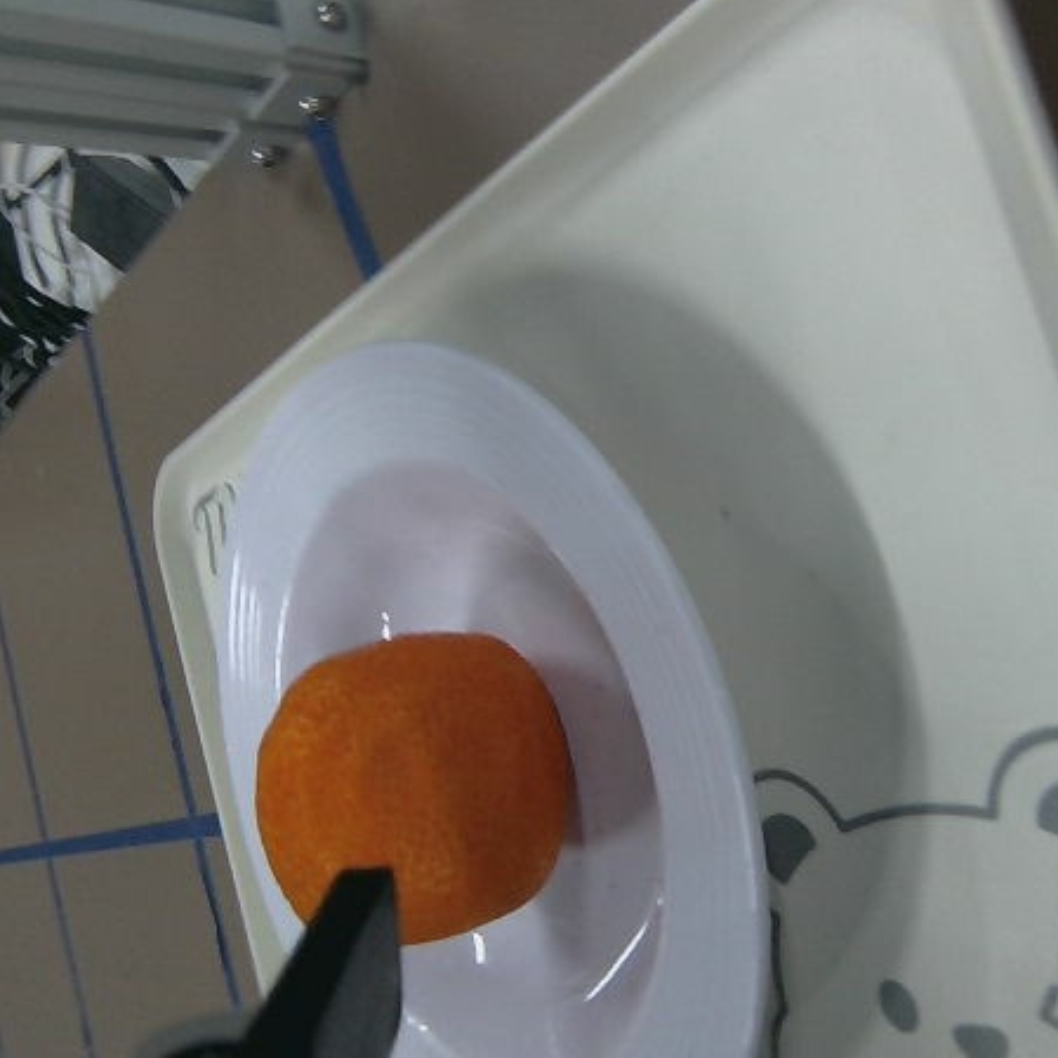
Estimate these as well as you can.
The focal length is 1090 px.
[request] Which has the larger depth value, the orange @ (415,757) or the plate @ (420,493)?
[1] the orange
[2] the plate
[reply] 2
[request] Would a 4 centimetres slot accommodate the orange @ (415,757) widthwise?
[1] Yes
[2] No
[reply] 2
